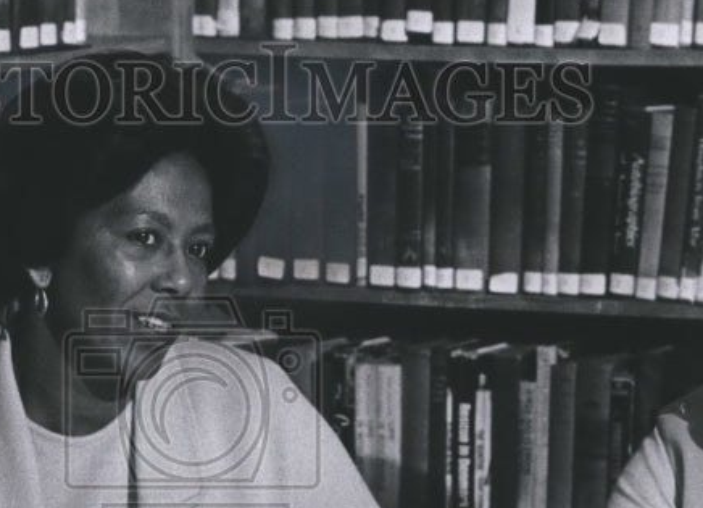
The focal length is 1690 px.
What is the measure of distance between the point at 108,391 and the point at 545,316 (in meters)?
0.64

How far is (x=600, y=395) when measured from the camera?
7.34 feet

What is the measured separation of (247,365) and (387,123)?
366 millimetres

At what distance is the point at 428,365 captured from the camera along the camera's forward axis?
2225mm

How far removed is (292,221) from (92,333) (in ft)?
1.09

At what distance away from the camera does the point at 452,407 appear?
87.9 inches

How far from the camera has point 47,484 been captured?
75.5 inches

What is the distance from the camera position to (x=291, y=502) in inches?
80.3

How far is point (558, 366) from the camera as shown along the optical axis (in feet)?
7.35

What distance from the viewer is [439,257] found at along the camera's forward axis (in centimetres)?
223

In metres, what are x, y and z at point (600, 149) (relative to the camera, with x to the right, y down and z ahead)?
(0.32, -0.13, 2.24)

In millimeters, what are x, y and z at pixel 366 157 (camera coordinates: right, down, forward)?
(19, -123, 2183)

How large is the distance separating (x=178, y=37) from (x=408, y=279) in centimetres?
43

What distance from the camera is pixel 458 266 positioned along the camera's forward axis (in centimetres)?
224

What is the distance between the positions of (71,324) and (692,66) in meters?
0.89

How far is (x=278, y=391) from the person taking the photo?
82.6 inches

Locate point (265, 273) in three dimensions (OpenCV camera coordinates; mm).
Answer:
(-107, 24, 2102)

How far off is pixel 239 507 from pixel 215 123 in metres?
0.46
